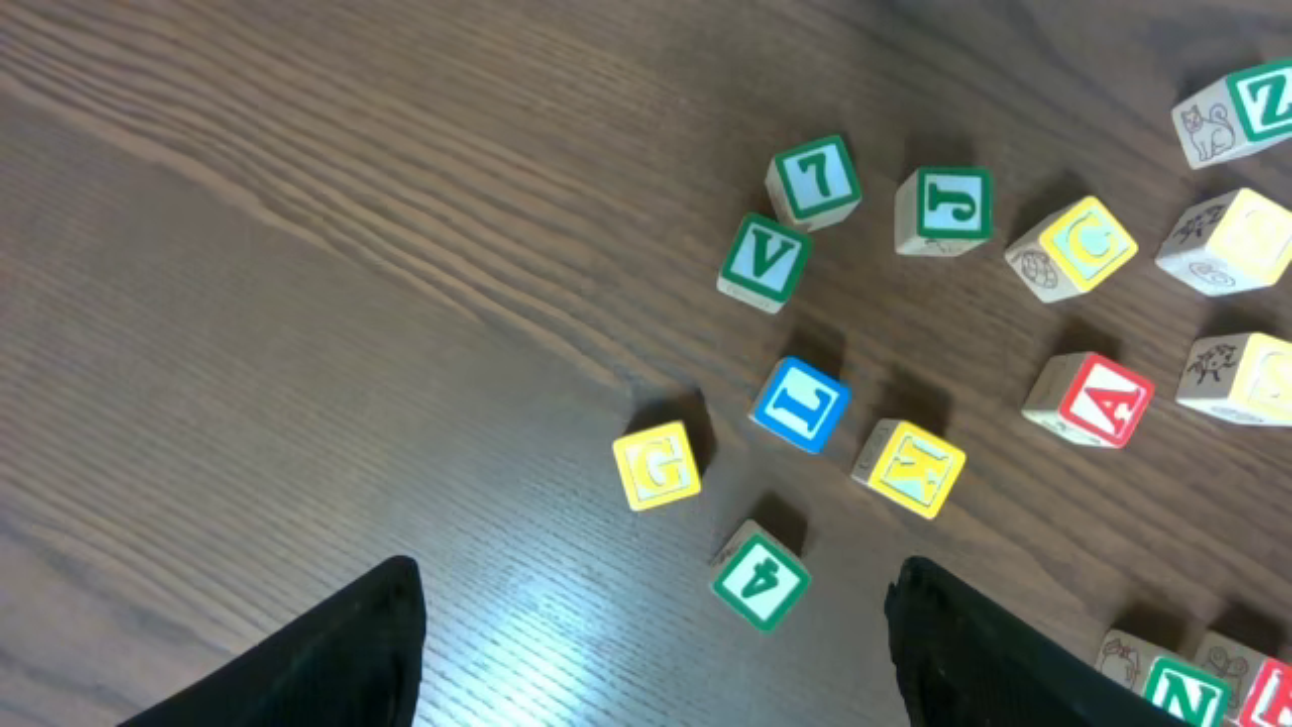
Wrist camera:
the cube at x=1079, y=245 camera depth (millimeters):
262
the yellow block at x=653, y=453 physical width (millimeters):
30
